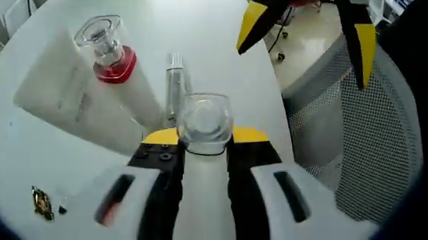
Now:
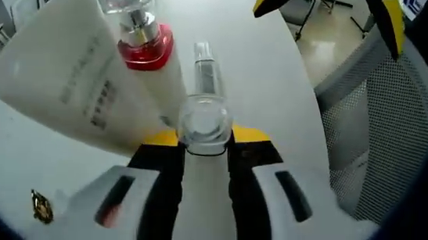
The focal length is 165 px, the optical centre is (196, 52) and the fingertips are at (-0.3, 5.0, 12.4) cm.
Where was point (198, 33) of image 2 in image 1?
[178, 39]
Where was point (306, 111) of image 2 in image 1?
[272, 113]
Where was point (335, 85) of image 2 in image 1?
[302, 88]
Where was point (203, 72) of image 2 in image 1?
[173, 79]
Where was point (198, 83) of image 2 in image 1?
[168, 89]
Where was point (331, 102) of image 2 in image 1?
[300, 104]
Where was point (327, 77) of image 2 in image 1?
[295, 81]
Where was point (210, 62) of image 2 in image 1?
[179, 70]
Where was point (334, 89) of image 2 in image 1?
[303, 91]
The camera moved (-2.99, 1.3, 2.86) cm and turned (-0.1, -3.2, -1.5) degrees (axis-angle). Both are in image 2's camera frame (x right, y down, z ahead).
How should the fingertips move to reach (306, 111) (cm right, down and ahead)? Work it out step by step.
In image 1: (272, 113)
Lens distortion: too large to triangulate
Depth by eye ≈ 18.5 cm
Right of the camera ≈ 15.7 cm
Down from the camera ≈ 8.4 cm
Offset = (right, down, depth) - fingertips = (15.7, 8.4, 18.5) - (-0.3, 5.0, 12.4) = (16.0, 3.4, 6.1) cm
Between the fingers? no
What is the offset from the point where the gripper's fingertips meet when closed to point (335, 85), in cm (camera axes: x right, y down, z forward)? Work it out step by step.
In image 1: (302, 88)
Lens distortion: too large to triangulate
Depth by eye ≈ 17.8 cm
Right of the camera ≈ 20.9 cm
Down from the camera ≈ 5.0 cm
Offset = (right, down, depth) - fingertips = (20.9, 5.0, 17.8) - (-0.3, 5.0, 12.4) = (21.2, 0.0, 5.4) cm
Between the fingers? no
